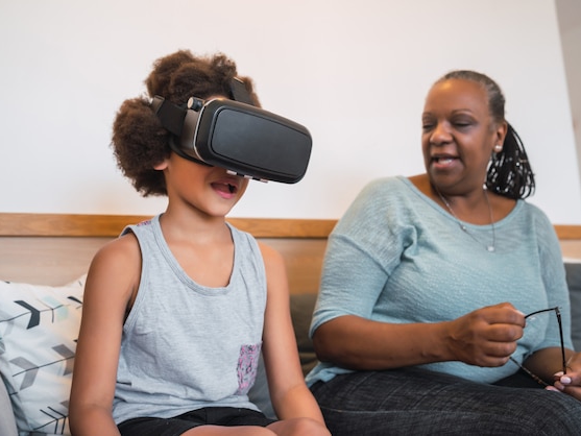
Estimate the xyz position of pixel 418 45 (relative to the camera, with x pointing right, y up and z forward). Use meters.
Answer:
(0.44, 0.59, 2.12)

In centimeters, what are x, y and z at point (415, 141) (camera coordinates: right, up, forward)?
(41, 25, 206)

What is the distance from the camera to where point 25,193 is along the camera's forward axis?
1.41 metres

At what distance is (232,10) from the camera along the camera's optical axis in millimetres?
1739

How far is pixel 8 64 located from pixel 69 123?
181mm

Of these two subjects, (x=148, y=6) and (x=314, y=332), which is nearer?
(x=314, y=332)

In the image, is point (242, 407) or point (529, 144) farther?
point (529, 144)

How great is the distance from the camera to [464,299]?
3.98 ft

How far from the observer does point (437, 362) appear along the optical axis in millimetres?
1107

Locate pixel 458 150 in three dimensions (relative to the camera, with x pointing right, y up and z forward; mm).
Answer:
(370, 148, 1369)

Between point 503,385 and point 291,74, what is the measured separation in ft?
3.40

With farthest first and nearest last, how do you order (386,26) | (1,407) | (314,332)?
(386,26)
(314,332)
(1,407)

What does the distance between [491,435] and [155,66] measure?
81 centimetres

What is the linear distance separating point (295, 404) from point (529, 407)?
0.35 m

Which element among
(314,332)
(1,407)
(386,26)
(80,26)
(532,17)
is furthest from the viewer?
(532,17)

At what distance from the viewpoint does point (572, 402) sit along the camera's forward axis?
0.90 m

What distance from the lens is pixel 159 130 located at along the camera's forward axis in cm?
101

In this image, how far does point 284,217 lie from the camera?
176 cm

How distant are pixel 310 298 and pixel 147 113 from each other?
71 cm

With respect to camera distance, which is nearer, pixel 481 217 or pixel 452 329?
pixel 452 329

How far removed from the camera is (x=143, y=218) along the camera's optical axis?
1493 millimetres

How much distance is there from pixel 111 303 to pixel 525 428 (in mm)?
615

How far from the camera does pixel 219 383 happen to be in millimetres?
977
